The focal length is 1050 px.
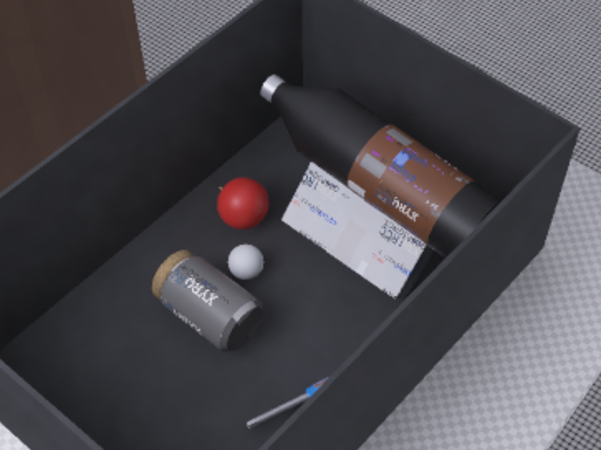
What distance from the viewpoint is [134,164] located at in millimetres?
1238

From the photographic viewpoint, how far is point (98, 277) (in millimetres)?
1287

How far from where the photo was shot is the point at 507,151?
4.053 ft

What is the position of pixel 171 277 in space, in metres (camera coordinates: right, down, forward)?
(-0.147, 0.060, 1.204)

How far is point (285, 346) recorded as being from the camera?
1224mm

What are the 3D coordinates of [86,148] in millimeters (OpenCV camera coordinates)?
(-231, -83, 1151)

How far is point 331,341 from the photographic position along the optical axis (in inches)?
48.33

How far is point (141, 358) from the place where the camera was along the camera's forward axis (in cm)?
121.7

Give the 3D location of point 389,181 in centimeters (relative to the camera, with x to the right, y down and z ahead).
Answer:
(9.8, -4.8, 115.5)

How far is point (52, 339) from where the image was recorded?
4.045 ft

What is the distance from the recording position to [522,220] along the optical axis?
1.159m

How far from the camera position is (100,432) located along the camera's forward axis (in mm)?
1159
